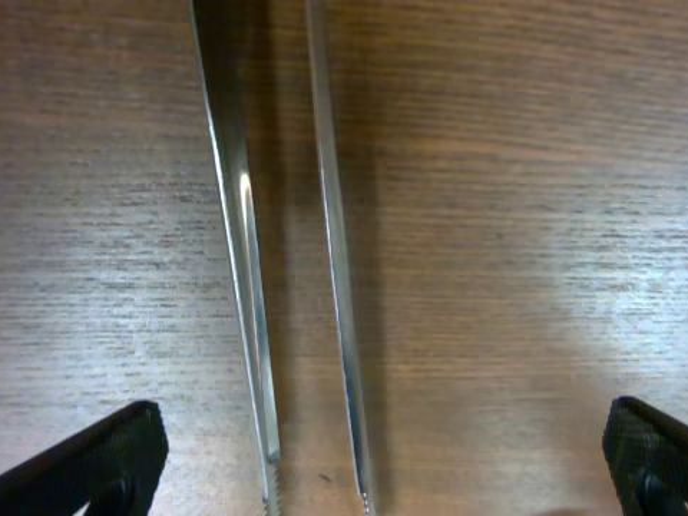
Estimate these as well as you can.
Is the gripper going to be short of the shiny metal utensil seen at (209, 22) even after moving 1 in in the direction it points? yes
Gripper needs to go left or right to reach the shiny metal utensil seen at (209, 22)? left
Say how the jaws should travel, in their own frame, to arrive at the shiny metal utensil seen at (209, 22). 1.5 in to the left; 2.9 in up; 1.6 in forward
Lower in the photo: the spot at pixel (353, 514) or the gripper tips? the spot at pixel (353, 514)
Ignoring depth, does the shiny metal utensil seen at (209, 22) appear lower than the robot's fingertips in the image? no
